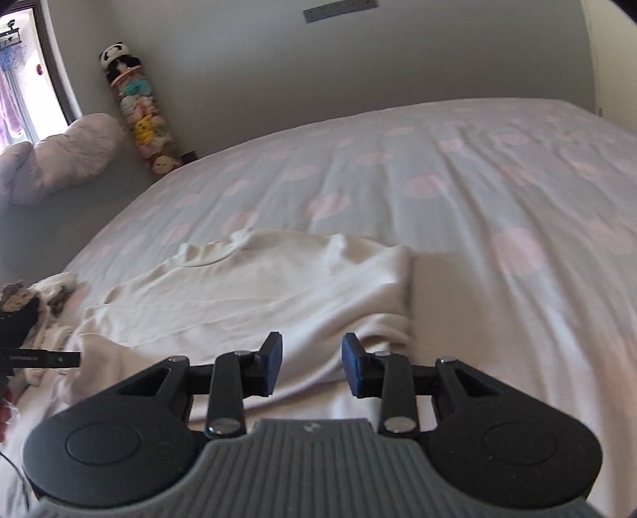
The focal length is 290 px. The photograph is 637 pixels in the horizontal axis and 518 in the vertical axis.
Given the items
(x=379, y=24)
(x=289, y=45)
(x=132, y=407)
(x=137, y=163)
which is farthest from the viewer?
(x=137, y=163)

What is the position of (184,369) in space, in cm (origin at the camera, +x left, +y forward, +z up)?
(3.9, 8.1, -3.0)

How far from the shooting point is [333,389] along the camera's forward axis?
21.0 cm

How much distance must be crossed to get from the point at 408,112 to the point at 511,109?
329 mm

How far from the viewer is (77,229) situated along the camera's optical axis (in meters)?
1.340

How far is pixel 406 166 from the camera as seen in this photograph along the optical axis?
472mm

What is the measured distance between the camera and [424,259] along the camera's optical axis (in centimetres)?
29.0

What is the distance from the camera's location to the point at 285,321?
0.279 m

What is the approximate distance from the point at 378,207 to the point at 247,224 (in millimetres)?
205

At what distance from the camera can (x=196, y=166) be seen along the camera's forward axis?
103.4 centimetres

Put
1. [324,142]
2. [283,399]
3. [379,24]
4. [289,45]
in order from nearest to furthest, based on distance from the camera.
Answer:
[283,399], [324,142], [379,24], [289,45]

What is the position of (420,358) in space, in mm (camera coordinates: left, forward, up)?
(-80, 209, -67)

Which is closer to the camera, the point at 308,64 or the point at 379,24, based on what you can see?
the point at 379,24

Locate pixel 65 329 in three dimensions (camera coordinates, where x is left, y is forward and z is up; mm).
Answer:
(421, 369, -103)

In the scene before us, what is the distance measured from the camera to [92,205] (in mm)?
1438

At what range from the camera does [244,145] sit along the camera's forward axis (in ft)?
3.358

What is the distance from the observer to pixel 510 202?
0.314 metres

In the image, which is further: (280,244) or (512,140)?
(512,140)

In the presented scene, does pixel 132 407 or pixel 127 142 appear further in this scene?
pixel 127 142

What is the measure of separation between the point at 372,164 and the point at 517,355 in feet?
1.403

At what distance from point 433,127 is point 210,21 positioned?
65.97 inches

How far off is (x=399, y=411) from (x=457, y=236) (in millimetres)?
283

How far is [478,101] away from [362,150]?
55.9 cm
